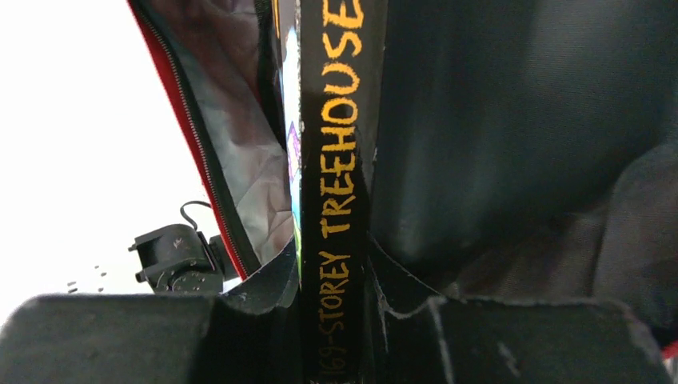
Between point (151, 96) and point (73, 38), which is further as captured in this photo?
point (151, 96)

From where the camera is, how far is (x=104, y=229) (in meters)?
0.642

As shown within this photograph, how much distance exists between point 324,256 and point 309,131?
0.096 ft

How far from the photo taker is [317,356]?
9.2 centimetres

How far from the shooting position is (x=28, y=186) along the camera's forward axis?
55.9 centimetres

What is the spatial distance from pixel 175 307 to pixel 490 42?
0.148 meters

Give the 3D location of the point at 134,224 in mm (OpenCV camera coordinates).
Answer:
(-396, 61, 671)

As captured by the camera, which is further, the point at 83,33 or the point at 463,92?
the point at 83,33

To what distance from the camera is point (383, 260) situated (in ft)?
0.339

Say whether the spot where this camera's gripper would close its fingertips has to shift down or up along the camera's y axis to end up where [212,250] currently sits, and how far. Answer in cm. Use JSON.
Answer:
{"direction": "down", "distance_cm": 5.9}

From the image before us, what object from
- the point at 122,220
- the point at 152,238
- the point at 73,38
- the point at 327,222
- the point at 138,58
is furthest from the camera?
the point at 122,220

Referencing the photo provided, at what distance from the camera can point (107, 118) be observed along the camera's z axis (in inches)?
23.37

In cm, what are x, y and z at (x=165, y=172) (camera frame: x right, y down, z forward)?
(-33.8, -4.1, 67.5)

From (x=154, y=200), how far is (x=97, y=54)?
0.271 meters

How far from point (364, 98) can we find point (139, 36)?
0.671 m

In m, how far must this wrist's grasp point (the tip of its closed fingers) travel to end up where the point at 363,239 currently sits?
0.071

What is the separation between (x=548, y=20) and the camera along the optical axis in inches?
4.69

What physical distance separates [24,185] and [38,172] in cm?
2.9

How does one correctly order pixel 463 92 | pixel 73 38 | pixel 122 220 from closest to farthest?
pixel 463 92, pixel 73 38, pixel 122 220

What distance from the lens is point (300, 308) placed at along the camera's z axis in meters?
0.070

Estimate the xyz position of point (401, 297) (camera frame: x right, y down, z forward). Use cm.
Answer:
(1.4, 2.3, 7.6)

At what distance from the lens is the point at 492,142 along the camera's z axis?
5.89 inches

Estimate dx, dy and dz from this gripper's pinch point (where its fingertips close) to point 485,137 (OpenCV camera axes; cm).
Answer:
(6.7, -4.1, 0.2)

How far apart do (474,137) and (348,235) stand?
0.103 metres

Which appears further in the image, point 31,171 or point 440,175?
point 31,171

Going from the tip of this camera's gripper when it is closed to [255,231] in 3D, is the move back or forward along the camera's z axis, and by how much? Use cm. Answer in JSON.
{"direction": "forward", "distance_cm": 9.1}

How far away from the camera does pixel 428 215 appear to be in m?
0.180
